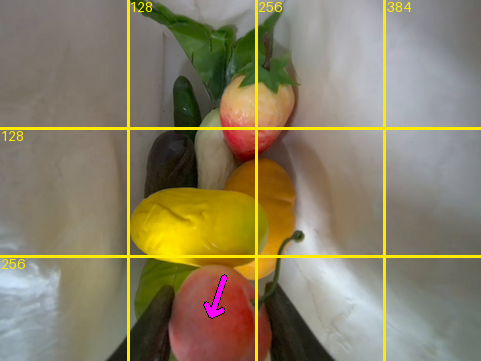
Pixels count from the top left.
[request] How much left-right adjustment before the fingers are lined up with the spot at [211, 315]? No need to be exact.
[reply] Left: 3 millimetres.
